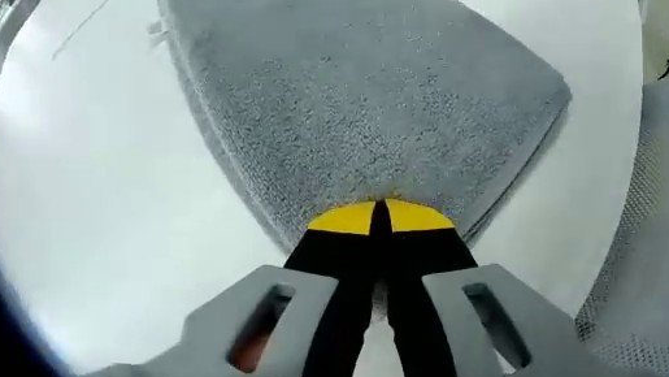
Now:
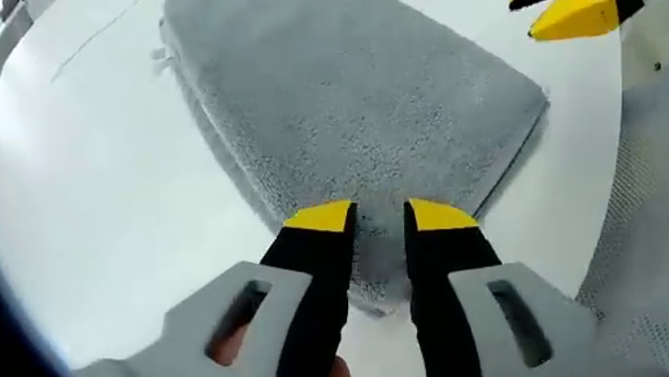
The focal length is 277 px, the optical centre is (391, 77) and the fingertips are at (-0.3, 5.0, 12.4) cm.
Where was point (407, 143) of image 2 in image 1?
[412, 133]
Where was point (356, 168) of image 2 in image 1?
[354, 162]
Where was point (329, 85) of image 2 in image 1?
[330, 60]
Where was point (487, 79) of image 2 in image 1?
[505, 63]
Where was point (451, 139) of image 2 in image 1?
[461, 131]
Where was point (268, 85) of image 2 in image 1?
[262, 61]
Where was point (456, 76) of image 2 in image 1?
[472, 56]
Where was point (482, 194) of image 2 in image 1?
[493, 195]
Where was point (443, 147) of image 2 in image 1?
[452, 139]
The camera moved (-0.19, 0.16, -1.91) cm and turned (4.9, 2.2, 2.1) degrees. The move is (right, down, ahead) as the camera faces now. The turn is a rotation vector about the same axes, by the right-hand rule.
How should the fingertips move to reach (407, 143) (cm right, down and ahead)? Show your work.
In image 1: (412, 133)
Lens distortion: small
Without the rotation = (412, 133) rotated by (-4.9, -2.2, -2.1) degrees = (404, 157)
Disparity in y = 157 - 143 = 14 px
Pixels from centre = 157 - 77 = 80 px
Depth = (focal length · move down - pixels from centre · move ahead) / disparity = (277 · 0.16 - 80 · (-1.91)) / 14 = (44.32 - (-152.8)) / 14 = 197.12 / 14 = 14.1 cm
Right of the camera = (x - centre x) · depth / focal length = (407 - 391) · 14.1 / 277 = 0.8 cm
Down from the camera = (y - centre y) · depth / focal length = (143 - 77) · 14.1 / 277 = 3.4 cm
From the fingertips = (right, down, depth) - fingertips = (0.8, 3.4, 14.1) - (-0.3, 5.0, 12.4) = (1.1, -1.6, 1.7) cm
If I closed now, would that point be between the fingertips? no
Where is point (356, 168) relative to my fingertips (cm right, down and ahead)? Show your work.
In image 1: (354, 162)
Lens distortion: too large to triangulate
Depth by eye ≈ 13.9 cm
Right of the camera ≈ -1.8 cm
Down from the camera ≈ 4.8 cm
From the fingertips = (right, down, depth) - fingertips = (-1.8, 4.8, 13.9) - (-0.3, 5.0, 12.4) = (-1.5, -0.2, 1.5) cm
If I closed now, would that point be between the fingertips? maybe
